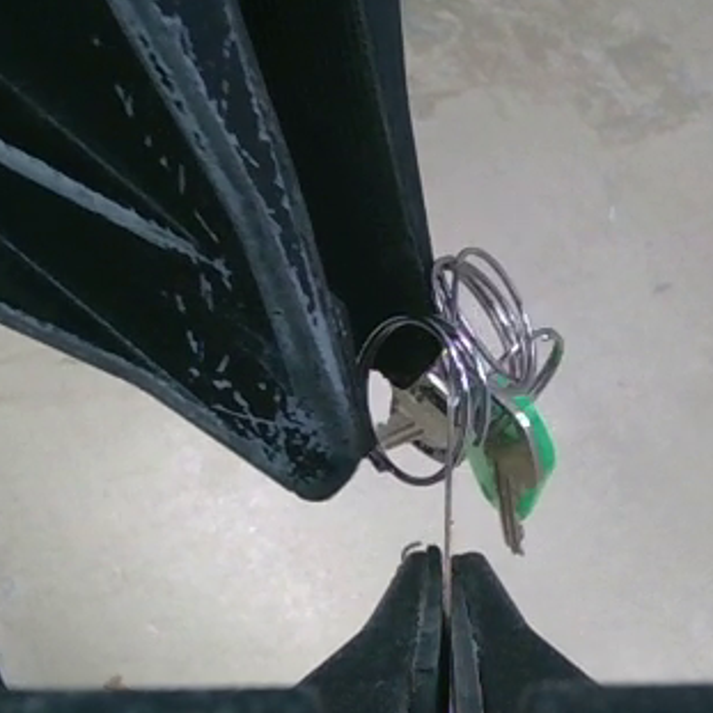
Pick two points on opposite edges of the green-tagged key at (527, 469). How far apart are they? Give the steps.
Actual size: about 1.3 cm
Edge pixels: (482, 492), (553, 458)
Size in the image = sqrt((553 - 482)^2 + (492 - 458)^2) = 79 px
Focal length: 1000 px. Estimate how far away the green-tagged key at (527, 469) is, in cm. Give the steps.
Distance = focal length * actual size / size in the image = 1000 * 1.3 / 79 = 16.5 cm
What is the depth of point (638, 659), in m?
0.444
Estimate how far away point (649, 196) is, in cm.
56.2
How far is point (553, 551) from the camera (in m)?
0.465
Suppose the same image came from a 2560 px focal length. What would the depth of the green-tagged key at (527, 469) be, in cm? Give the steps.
Distance = focal length * actual size / size in the image = 2560 * 1.3 / 79 = 42.1 cm
